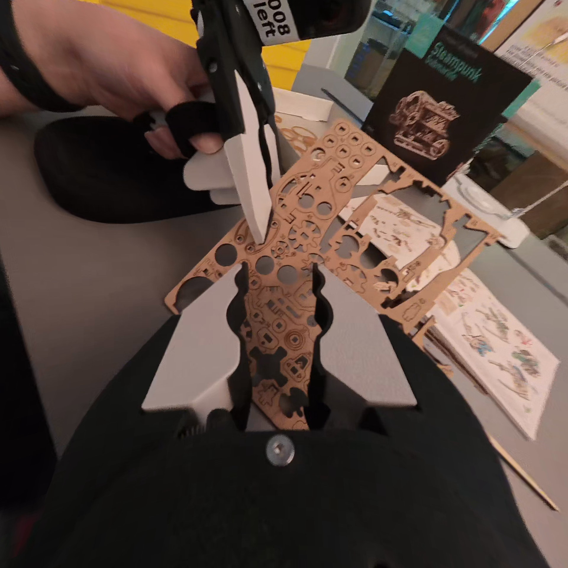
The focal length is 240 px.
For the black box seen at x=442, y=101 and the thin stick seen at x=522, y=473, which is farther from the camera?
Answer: It would be the black box.
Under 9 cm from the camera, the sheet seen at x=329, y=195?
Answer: no
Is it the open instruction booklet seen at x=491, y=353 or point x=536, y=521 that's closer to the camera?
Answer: That's point x=536, y=521.
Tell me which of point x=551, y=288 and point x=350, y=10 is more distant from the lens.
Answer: Point x=551, y=288 is further.
